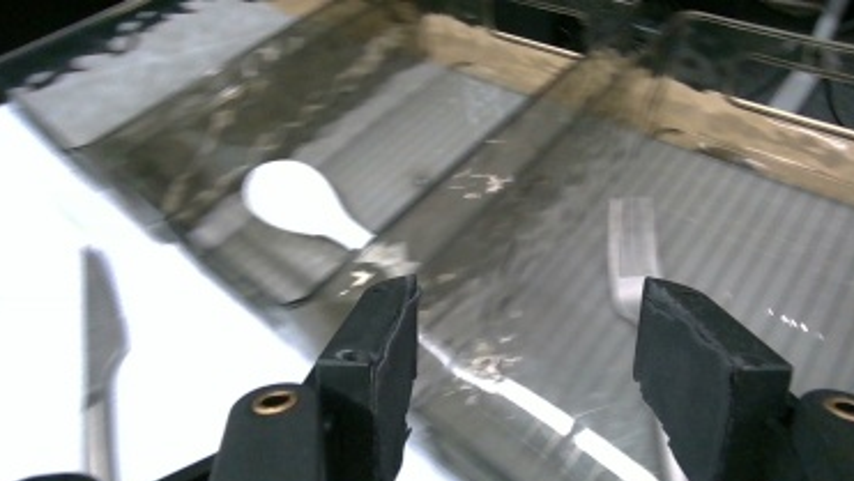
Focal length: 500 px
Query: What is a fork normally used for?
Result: It is used for picking up and eating food.
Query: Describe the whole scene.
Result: Two black gripper fingers reach over clear plastic trays with utensils in them. A white spoon is in one compartment and a fork is in another, while a knife lies outside on a bright white surface. The picture is a little blurry.
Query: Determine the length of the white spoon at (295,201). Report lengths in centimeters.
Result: 6.8
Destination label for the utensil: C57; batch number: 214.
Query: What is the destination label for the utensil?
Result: The destination label is C57.
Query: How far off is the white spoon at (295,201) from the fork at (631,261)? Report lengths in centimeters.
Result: 19.8
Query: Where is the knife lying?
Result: On the white surface
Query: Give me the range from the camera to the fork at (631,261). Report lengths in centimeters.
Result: 26.4
